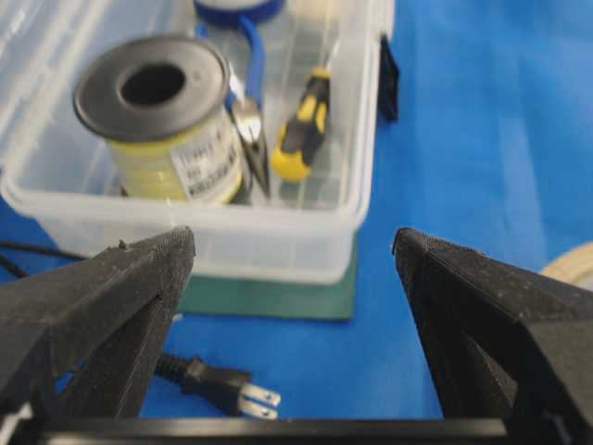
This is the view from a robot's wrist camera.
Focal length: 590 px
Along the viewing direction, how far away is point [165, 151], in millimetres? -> 301
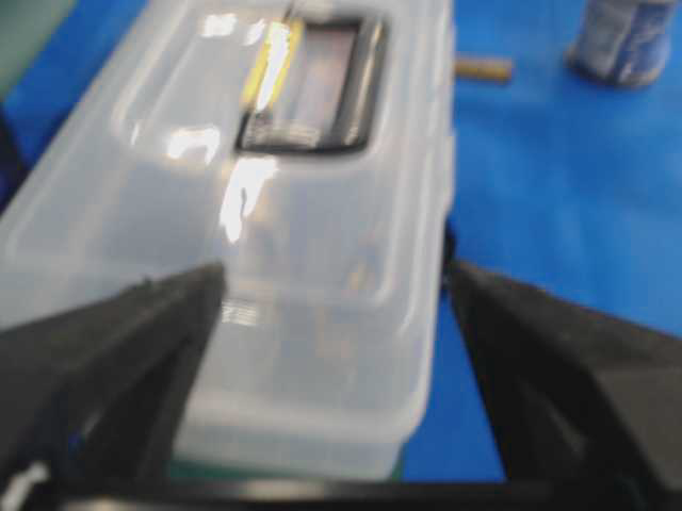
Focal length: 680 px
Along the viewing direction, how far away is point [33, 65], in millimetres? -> 590
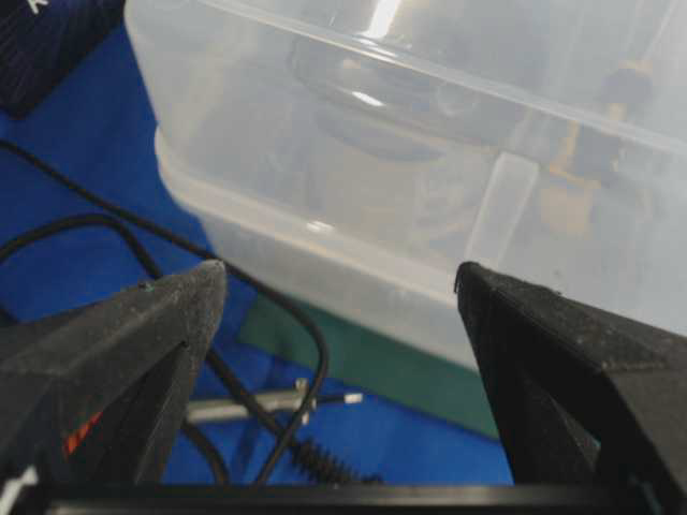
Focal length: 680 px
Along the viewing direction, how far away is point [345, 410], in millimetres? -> 264
